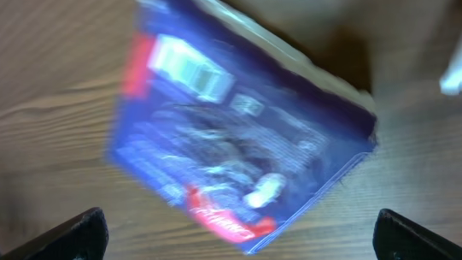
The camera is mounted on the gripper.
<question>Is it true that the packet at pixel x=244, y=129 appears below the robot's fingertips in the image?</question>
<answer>No.</answer>
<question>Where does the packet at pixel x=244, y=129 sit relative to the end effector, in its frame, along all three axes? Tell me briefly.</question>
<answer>0.3 centimeters to the right, 1.2 centimeters up and 4.9 centimeters forward.</answer>
